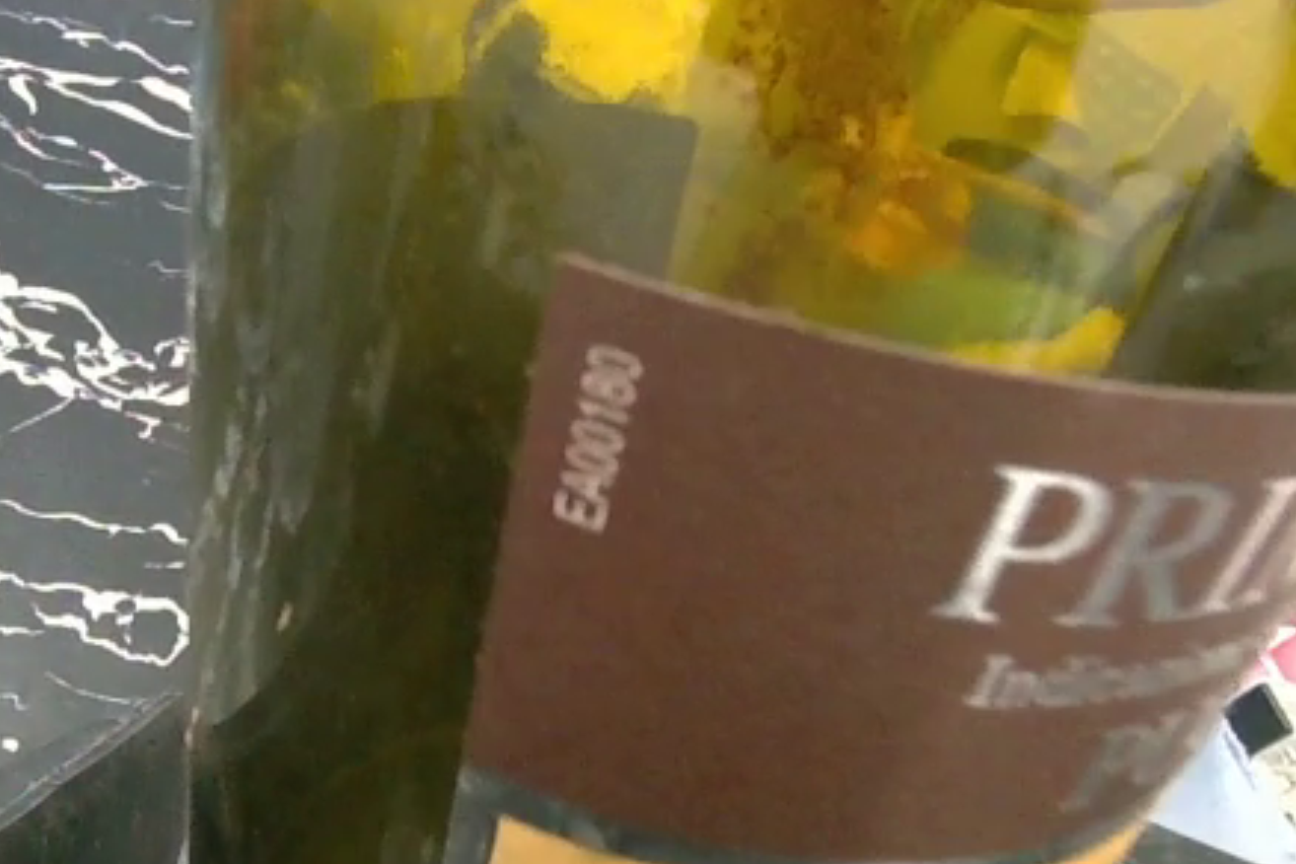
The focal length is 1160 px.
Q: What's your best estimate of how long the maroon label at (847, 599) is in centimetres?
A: 3.6 centimeters
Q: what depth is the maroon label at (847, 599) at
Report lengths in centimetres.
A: 4.7 centimeters
